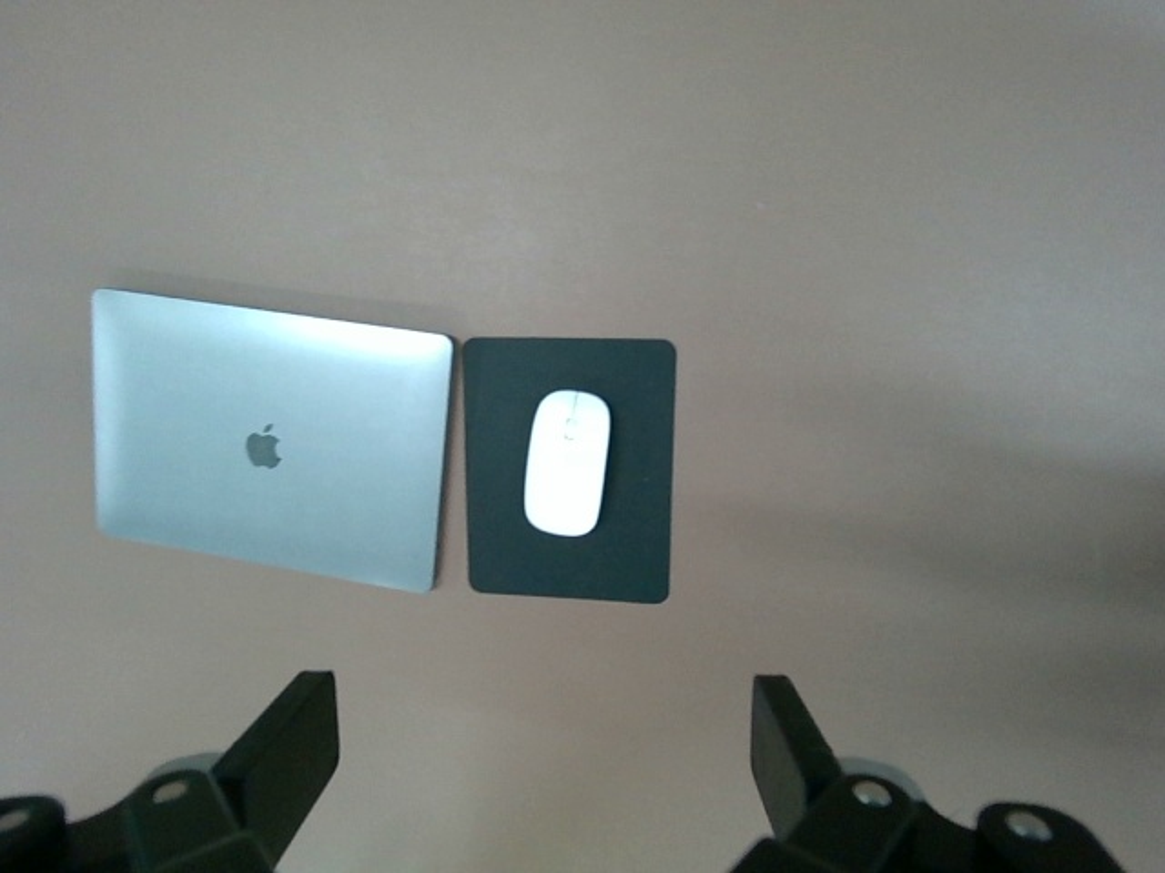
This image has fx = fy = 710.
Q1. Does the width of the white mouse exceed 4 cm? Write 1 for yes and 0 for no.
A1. 1

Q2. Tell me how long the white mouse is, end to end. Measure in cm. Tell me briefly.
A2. Around 11.1 cm, longest side.

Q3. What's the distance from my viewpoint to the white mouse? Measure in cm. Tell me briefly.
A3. Around 52.0 cm.

